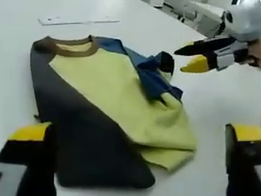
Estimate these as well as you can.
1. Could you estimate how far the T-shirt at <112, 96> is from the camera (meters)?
0.318 meters
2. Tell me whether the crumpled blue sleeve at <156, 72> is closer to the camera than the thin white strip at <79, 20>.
Yes
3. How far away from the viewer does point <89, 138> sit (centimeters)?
22.1 centimeters
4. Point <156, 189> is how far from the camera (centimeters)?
22.0 centimeters
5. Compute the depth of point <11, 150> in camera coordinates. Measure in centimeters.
7.9 centimeters
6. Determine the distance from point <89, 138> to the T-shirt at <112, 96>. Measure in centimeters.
11.1 centimeters
